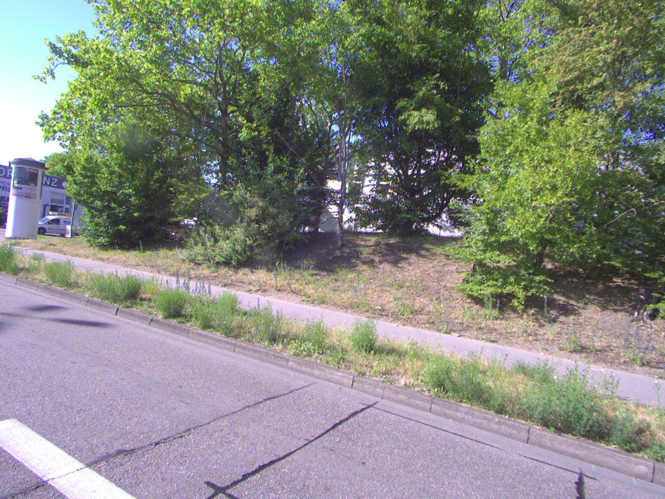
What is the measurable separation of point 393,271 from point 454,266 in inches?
71.0

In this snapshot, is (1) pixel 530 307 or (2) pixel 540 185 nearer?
(2) pixel 540 185

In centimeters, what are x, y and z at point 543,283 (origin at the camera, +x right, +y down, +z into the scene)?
(479, 75, 958)

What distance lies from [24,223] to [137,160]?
8.94m

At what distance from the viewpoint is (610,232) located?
1093 centimetres

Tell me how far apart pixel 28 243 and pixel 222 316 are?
55.5 feet

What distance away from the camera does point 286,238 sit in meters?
14.0

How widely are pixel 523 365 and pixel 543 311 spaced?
4207mm

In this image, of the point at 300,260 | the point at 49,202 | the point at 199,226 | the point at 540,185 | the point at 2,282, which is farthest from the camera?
the point at 49,202

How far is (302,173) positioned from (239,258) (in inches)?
161

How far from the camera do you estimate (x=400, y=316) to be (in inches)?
385

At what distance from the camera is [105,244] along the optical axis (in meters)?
16.6

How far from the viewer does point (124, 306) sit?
25.5ft

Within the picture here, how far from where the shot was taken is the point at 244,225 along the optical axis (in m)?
14.5

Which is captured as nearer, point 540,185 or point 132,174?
point 540,185

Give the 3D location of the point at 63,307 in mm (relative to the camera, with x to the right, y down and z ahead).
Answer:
(-5181, 1083, 7621)

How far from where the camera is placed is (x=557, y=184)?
28.2 ft

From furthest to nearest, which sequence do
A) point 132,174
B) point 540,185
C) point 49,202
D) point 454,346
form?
point 49,202 → point 132,174 → point 540,185 → point 454,346

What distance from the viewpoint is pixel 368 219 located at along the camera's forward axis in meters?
15.4

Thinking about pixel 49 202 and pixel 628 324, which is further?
pixel 49 202

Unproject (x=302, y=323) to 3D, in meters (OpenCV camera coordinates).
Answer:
(-0.57, 1.33, 7.62)

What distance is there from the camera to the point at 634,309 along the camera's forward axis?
30.0 ft

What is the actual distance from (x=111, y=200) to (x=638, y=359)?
695 inches
